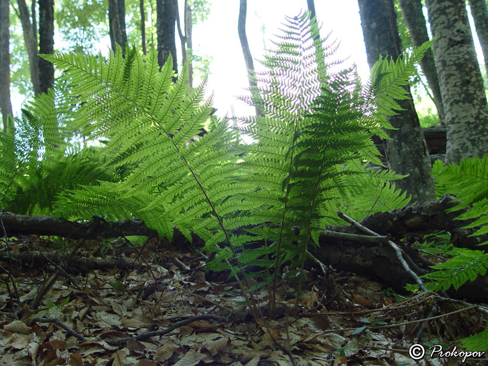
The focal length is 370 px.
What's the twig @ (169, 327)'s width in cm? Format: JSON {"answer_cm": 1.3}
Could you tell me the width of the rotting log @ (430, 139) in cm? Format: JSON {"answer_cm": 27.9}
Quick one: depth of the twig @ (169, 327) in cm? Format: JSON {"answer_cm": 86.8}
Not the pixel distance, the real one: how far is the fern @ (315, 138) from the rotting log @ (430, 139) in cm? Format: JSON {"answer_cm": 350.2}
